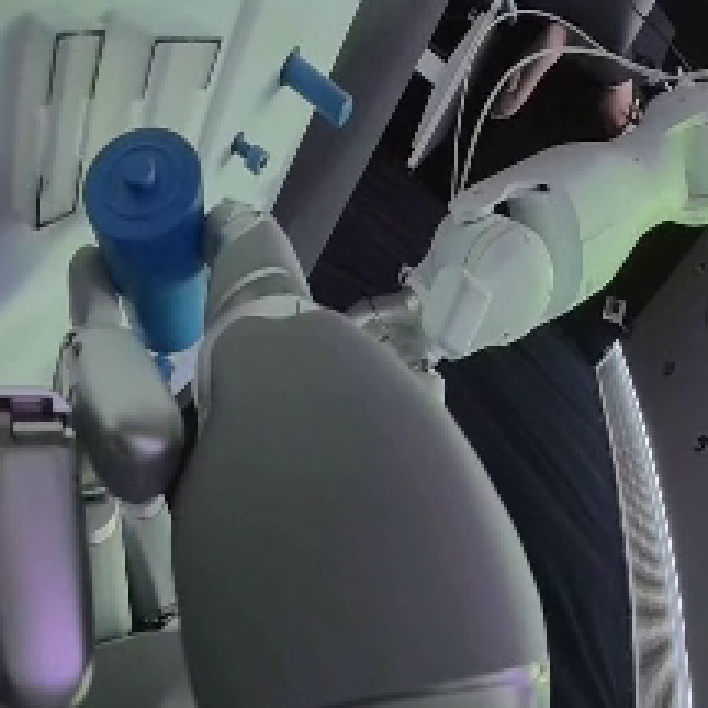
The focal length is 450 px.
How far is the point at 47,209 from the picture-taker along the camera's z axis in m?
0.117

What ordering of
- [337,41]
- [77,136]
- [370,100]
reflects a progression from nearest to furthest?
[77,136] < [337,41] < [370,100]

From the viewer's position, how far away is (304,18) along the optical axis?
23.5cm

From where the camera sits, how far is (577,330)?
282.2 centimetres

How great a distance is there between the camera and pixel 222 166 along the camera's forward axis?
0.771ft

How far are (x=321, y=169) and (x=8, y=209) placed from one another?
1.283 ft

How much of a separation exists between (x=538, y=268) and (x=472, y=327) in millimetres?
69

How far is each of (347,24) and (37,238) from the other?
0.262 m

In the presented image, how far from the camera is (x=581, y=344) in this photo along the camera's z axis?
282.9cm

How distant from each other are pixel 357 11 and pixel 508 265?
0.632ft

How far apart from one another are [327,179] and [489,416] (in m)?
1.323

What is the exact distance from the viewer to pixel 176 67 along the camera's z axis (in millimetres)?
133

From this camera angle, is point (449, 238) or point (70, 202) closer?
point (70, 202)

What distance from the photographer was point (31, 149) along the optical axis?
0.336ft

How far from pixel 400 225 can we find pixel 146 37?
199.1cm

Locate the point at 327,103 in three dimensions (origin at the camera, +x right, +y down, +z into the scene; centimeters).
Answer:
(-0.9, -11.0, 23.3)

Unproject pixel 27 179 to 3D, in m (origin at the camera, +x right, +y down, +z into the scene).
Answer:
(-0.099, -0.047, 0.108)

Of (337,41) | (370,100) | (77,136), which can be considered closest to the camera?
(77,136)

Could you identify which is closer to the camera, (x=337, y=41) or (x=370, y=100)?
(x=337, y=41)

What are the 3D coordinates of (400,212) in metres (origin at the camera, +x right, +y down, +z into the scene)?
(0.236, -0.537, 2.133)

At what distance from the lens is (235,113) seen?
0.217 meters

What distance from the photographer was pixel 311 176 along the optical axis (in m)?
0.448
